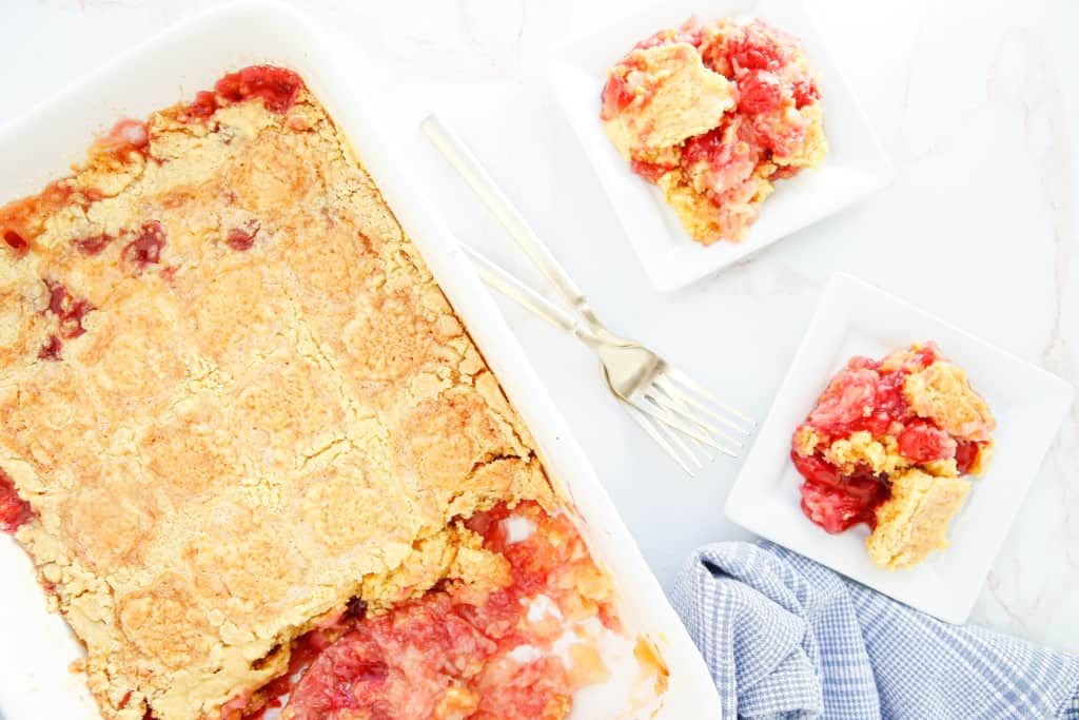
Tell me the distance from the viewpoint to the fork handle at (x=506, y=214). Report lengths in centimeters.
I'd say 60.7 centimeters.

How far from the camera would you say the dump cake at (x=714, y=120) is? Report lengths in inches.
23.2 inches from the camera.

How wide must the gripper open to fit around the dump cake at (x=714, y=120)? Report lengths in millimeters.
I'd estimate 95 millimeters.

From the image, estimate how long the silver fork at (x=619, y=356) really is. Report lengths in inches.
It comes to about 7.5 inches.

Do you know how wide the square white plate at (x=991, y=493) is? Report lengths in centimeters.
Just about 11.4 centimeters.

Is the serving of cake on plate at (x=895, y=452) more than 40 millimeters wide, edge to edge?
Yes

